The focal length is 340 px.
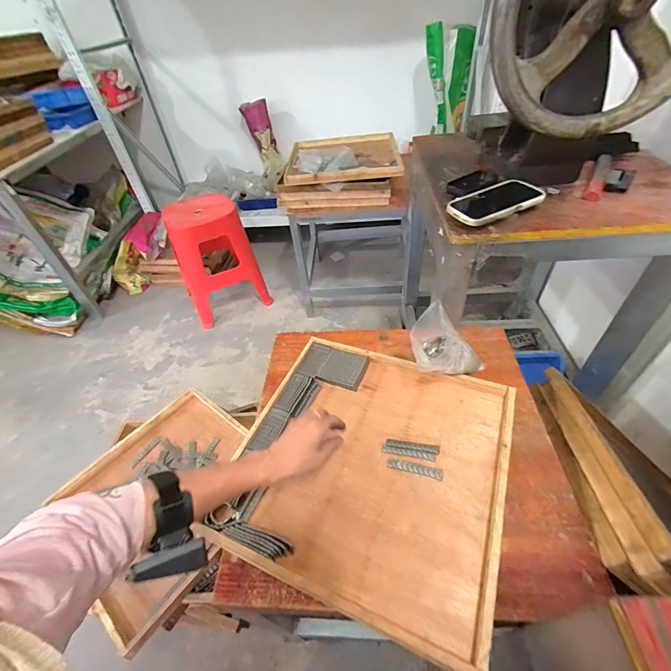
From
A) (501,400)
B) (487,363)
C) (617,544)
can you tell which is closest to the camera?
(617,544)

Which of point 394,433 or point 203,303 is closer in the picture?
point 394,433

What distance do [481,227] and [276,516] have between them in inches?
23.01

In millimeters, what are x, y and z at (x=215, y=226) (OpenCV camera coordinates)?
(-466, -422, 1337)

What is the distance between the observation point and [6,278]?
5.021 ft

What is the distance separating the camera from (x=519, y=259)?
1.992 ft

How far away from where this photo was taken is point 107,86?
1620 mm

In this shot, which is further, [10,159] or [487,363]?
[10,159]

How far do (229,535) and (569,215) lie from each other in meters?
0.766

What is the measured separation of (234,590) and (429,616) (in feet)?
0.810

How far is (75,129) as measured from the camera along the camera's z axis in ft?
4.736

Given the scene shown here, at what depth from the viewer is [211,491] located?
38.0 centimetres

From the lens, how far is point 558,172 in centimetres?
68.5

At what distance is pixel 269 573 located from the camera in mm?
449

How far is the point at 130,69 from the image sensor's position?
168.3 centimetres

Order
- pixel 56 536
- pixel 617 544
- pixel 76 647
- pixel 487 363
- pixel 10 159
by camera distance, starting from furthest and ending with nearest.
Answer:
pixel 10 159
pixel 76 647
pixel 487 363
pixel 617 544
pixel 56 536

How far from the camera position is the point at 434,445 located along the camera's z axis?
0.559m

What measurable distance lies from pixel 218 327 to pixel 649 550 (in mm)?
1545

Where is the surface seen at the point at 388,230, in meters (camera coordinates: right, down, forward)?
(0.283, -0.560, 1.841)

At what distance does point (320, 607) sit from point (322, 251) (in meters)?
1.665

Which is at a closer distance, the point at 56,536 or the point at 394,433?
the point at 56,536

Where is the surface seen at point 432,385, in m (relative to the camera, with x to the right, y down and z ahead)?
(0.180, 0.093, 0.636)

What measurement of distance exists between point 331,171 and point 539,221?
2.439 feet
